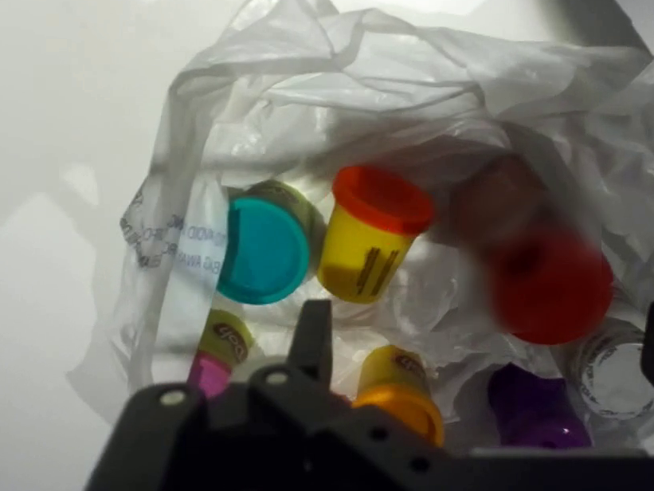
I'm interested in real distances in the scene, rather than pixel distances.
Question: how far apart point 70,289 and point 213,259
Answer: 14.4 cm

Question: Does the gap between the lens and point 243,390 exceed 5 cm?
Answer: yes

Question: Do you think point 82,151 or point 174,422 is closer to the camera?
Answer: point 174,422

Question: Straight-line distance, point 243,390 to point 5,398?
Answer: 34.0 cm

Question: 60 cm: is point 5,398 farther than that from the camera?
Answer: no

Question: what is distance of point 499,178 to the camera
Answer: 26.4 cm

Question: Is point 70,289 more remote from the camera than point 213,259?
Answer: yes

Question: Distance, point 499,178 to point 82,151?
Answer: 21.6 cm

